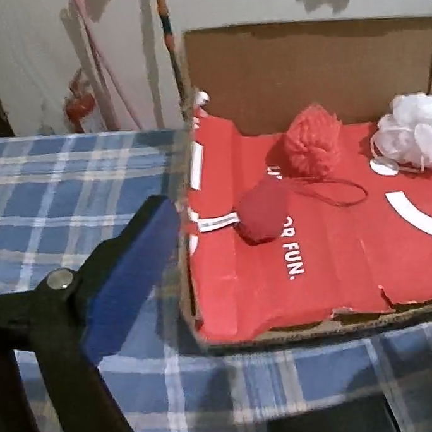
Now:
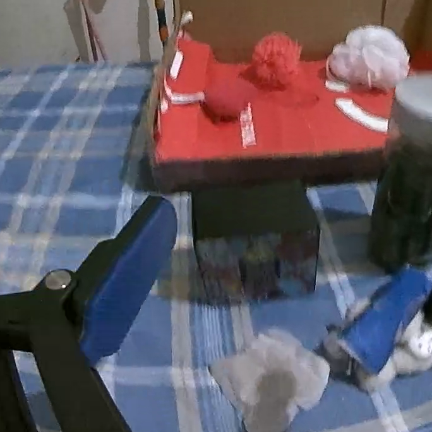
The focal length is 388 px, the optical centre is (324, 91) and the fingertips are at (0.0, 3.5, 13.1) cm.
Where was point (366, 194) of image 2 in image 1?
out of view
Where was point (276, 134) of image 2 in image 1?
[326, 255]
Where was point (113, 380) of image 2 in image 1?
out of view
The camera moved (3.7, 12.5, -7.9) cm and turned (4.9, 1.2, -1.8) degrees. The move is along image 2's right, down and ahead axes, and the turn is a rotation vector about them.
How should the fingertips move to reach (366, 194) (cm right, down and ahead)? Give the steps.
In image 1: out of view, so can't triangulate
Depth ~ 31.4 cm
Right of the camera ~ 3.5 cm
Down from the camera ~ 8.5 cm
Offset = (right, down, depth) - fingertips = (3.5, 8.5, 31.4) - (0.0, 3.5, 13.1) = (3.5, 5.0, 18.3) cm
Is that point where the fingertips would close? no
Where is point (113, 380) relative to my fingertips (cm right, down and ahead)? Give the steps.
In image 1: out of view, so can't triangulate
Depth ~ 14.5 cm
Right of the camera ~ -11.6 cm
Down from the camera ~ 15.9 cm
Offset = (right, down, depth) - fingertips = (-11.6, 15.9, 14.5) - (0.0, 3.5, 13.1) = (-11.6, 12.4, 1.4) cm
Is that point where the fingertips would close? no
